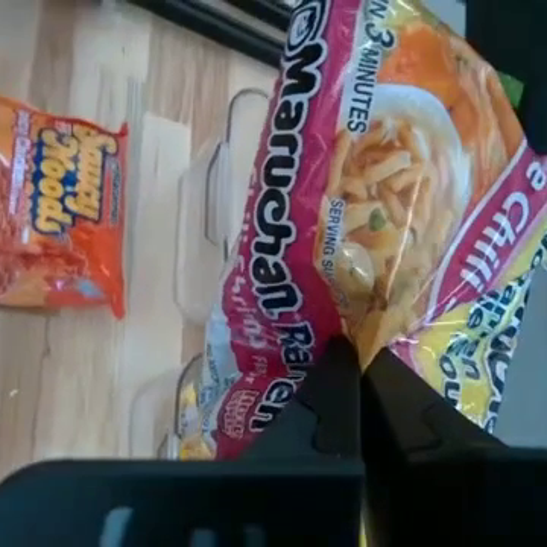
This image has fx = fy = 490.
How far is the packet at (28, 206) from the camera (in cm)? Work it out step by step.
Actual size ~ 13.2 cm
Opposite edges: (22, 305), (35, 110)
Apparent size = sqrt((35 - 22)**2 + (305 - 110)**2) = 195 px
Distance = focal length * actual size / apparent size = 490 * 13.2 / 195 = 33.2 cm
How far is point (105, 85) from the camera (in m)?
0.397
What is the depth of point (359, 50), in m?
0.097
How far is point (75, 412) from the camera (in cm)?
33.2
